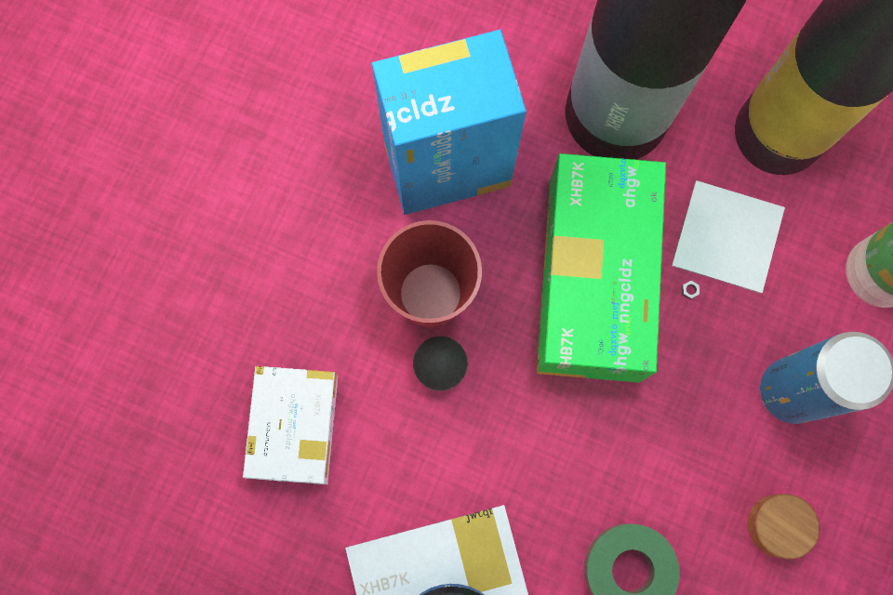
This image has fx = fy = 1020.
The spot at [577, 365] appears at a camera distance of 29.7 inches.
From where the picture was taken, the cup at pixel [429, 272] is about 32.7 inches away.
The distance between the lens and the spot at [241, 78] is 34.1 inches.
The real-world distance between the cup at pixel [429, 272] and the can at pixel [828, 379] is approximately 12.4 inches.
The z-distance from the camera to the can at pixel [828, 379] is 27.0 inches.
